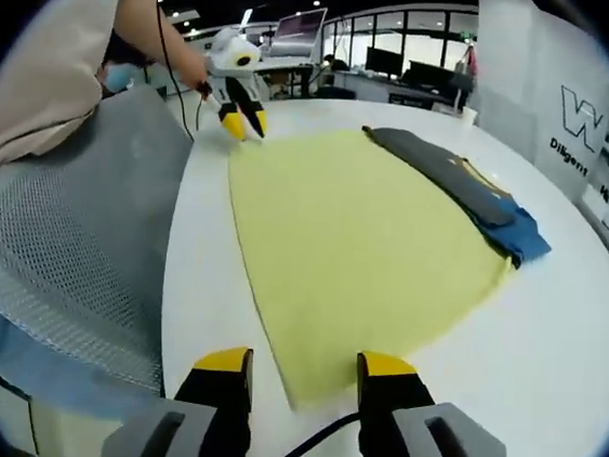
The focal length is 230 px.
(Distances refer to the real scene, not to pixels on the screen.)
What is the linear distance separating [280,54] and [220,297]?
1.004 meters

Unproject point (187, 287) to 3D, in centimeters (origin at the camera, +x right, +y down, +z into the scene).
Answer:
(-9.1, 4.5, 15.8)

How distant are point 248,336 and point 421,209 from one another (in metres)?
0.221

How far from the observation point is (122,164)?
18.5cm

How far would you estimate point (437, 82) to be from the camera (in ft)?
6.517

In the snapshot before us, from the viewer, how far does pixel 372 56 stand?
216.5 cm

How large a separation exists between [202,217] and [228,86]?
24.8cm

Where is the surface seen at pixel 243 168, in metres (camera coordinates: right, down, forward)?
(-0.081, -0.082, 0.297)

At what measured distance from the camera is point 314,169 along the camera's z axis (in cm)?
29.4

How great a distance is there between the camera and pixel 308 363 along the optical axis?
0.120 meters

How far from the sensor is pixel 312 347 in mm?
128

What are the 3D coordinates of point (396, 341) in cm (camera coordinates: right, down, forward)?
(6.1, 7.3, 12.9)

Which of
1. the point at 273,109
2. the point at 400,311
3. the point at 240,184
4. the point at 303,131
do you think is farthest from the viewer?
the point at 273,109

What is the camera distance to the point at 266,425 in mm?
90

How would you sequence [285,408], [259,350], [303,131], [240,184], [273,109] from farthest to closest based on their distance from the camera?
[273,109] > [303,131] > [240,184] > [259,350] > [285,408]

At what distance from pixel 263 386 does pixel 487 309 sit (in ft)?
0.620

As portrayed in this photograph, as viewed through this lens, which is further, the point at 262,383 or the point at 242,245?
the point at 242,245

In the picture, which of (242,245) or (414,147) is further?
(414,147)

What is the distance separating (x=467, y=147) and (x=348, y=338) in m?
0.615

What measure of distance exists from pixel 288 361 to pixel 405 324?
3.28 inches

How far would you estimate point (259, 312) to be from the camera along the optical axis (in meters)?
0.146

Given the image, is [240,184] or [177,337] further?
[240,184]

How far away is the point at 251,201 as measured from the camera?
23.8cm
